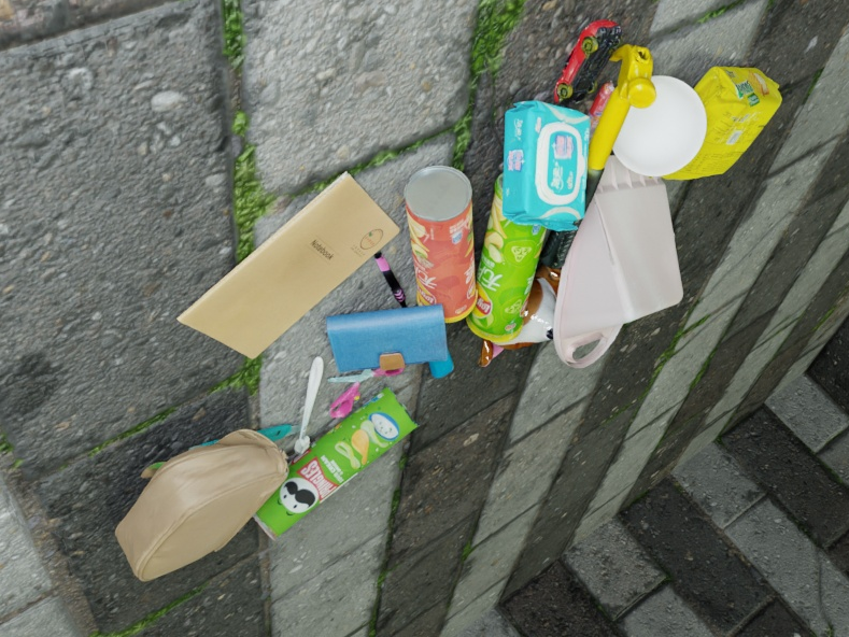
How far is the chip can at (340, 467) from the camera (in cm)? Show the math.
Edges: (255, 521), (403, 406)
True size across the line of sight ≈ 24.5 cm
Size in pixels = √((403 - 255)² + (521 - 406)²) = 187 px
Focal length ≈ 990 px
Distance from the camera = focal length × true size / size in pixels = 990 × 24.5 / 187 = 129.7 cm
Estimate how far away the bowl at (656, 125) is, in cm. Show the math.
Edges: (685, 82), (641, 175)
True size across the line of sight ≈ 12.4 cm
Size in pixels = √((685 - 641)² + (175 - 82)²) = 103 px
Distance from the camera = focal length × true size / size in pixels = 990 × 12.4 / 103 = 119.2 cm
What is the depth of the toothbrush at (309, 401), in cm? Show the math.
Edges: (320, 357), (299, 456)
True size across the line of sight ≈ 12.3 cm
Size in pixels = √((320 - 299)² + (456 - 357)²) = 101 px
Distance from the camera = focal length × true size / size in pixels = 990 × 12.3 / 101 = 120.6 cm
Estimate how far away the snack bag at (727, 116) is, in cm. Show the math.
Edges: (755, 68), (668, 179)
True size across the line of sight ≈ 18.8 cm
Size in pixels = √((755 - 668)² + (179 - 68)²) = 141 px
Distance from the camera = focal length × true size / size in pixels = 990 × 18.8 / 141 = 132.0 cm
